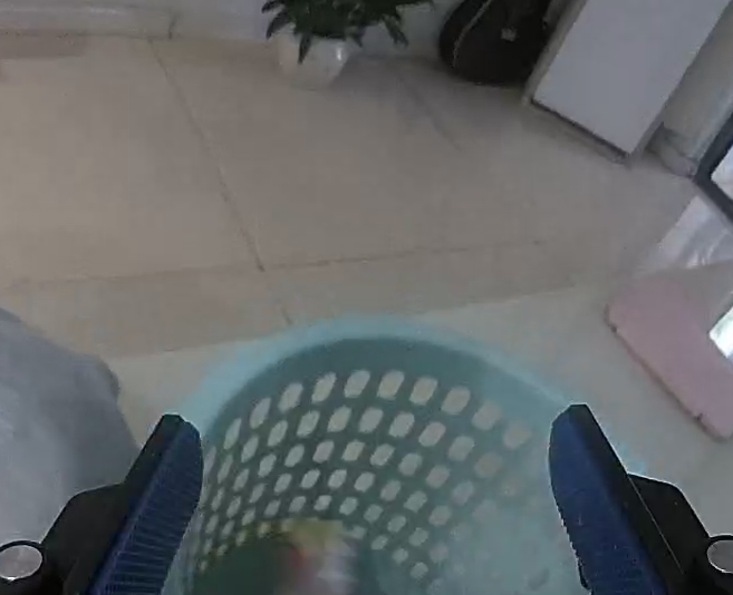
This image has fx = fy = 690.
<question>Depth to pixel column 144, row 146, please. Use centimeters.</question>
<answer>It's 140.6 cm away.</answer>
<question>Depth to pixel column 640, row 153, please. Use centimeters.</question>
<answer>It's 229.4 cm away.</answer>
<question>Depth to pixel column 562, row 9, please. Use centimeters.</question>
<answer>It's 227.8 cm away.</answer>
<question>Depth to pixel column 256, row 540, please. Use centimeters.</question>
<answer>It's 41.2 cm away.</answer>
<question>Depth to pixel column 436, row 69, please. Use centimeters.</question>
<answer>It's 226.3 cm away.</answer>
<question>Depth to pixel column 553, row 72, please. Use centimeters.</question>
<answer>It's 222.4 cm away.</answer>
